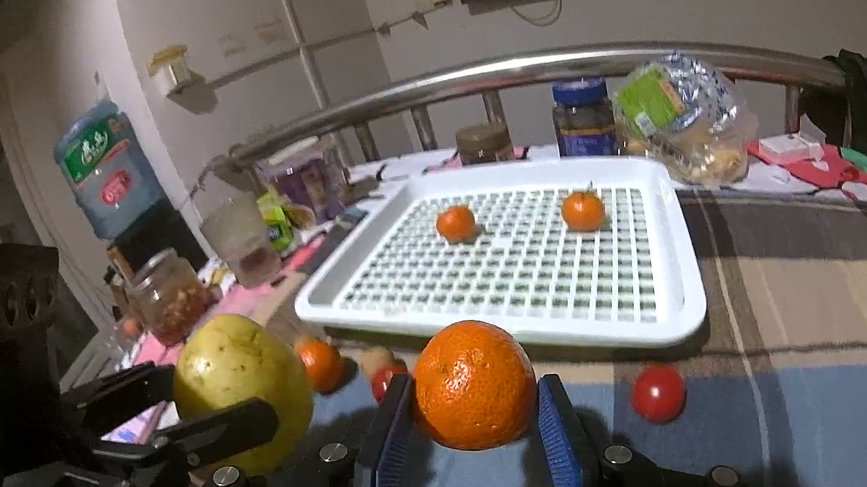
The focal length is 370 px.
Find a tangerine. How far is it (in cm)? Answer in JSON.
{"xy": [475, 387], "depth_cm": 10.5}
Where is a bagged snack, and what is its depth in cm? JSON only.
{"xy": [679, 111], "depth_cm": 32.6}
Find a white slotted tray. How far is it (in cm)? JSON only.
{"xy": [622, 284], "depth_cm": 25.3}
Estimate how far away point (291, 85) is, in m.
1.073
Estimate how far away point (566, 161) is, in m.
0.381
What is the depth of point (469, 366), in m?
0.108
